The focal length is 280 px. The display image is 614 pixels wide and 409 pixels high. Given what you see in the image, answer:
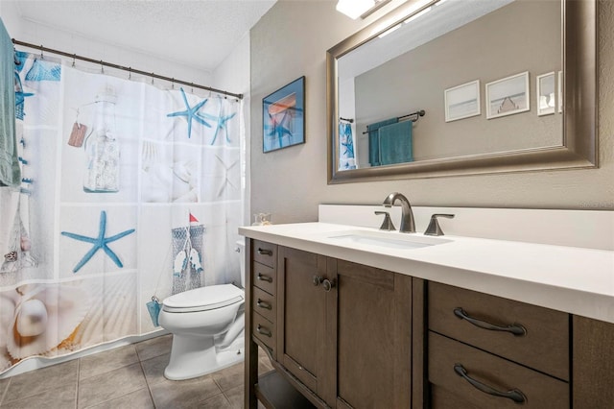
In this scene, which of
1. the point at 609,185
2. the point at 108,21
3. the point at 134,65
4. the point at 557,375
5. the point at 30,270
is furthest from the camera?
the point at 134,65

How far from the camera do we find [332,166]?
1.55 m

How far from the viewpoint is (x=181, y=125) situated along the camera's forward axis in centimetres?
220

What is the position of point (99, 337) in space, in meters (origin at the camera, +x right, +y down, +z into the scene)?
(-1.43, 0.92, 1.92)

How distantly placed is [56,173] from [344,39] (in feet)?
6.29

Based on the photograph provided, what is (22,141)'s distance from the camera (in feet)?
5.44

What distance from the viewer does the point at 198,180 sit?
7.48 ft

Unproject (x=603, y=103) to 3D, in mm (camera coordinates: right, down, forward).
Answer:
(811, -277, 761)

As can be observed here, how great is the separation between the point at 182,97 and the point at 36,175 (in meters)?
1.06

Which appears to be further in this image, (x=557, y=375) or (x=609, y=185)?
(x=609, y=185)

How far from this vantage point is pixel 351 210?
141 centimetres

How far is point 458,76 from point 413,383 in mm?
1042

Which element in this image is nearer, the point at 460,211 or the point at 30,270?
the point at 460,211

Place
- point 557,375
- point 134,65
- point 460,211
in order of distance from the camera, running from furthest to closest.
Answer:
1. point 134,65
2. point 460,211
3. point 557,375

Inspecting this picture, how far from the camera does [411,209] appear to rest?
43.8 inches

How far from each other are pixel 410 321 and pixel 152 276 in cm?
203

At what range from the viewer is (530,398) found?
19.2 inches

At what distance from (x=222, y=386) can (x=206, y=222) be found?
1201mm

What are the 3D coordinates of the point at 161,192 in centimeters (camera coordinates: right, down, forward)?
(-110, -9, 211)

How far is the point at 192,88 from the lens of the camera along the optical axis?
93.0 inches

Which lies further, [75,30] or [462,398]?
[75,30]

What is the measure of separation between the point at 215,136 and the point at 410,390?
2223 millimetres

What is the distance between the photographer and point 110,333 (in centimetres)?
196
